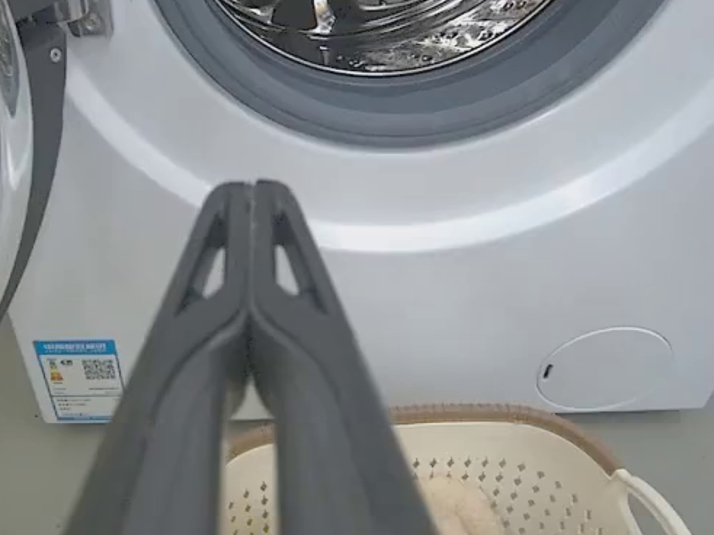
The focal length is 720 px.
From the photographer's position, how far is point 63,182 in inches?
18.31

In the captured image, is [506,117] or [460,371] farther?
[460,371]

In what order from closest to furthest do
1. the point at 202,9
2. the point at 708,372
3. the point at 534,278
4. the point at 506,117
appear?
1. the point at 202,9
2. the point at 506,117
3. the point at 534,278
4. the point at 708,372

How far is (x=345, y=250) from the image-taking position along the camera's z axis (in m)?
0.531

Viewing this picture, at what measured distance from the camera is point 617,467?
510mm

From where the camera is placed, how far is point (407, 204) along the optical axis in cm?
53.2

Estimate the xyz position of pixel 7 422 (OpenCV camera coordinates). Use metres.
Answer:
(-0.345, 0.155, 0.687)

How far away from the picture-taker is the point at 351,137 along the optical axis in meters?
0.492

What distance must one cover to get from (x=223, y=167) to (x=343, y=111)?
3.73 inches

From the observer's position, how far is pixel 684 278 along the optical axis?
23.17 inches

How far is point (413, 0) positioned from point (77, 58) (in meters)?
0.448

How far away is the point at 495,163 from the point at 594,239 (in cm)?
9.8

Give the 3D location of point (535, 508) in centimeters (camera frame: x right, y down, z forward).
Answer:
(12.8, 17.5, 56.8)

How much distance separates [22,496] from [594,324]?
51.5cm

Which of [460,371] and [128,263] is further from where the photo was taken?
[460,371]

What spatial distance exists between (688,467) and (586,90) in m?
0.391

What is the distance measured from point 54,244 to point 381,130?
0.252m

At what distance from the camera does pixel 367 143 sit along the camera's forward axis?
497 millimetres

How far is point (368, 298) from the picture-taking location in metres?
0.567

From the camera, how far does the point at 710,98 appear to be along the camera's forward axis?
49.0cm

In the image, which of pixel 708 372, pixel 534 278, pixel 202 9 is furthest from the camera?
pixel 708 372

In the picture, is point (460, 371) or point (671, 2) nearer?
point (671, 2)

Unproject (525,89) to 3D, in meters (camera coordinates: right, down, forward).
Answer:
(0.111, -0.119, 0.479)
